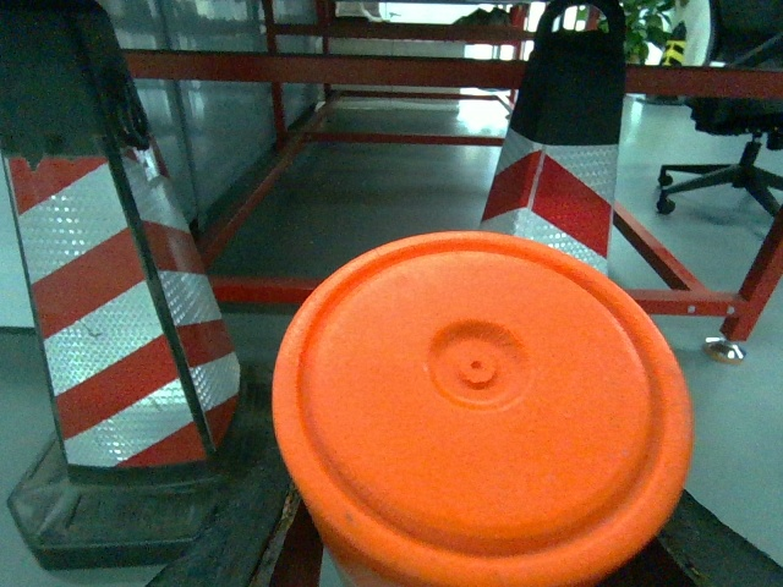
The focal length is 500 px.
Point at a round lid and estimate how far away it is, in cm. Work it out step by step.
Location: (482, 409)
Opposite edges: (273, 409), (689, 409)
Size in the image = 689 − 273 = 416 px
Actual size ≈ 5.3 cm
Distance = focal length × actual size / size in the image = 500 × 5.3 / 416 = 6.4 cm
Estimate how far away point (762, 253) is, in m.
0.967
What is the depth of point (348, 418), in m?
0.062
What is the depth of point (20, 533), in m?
0.683
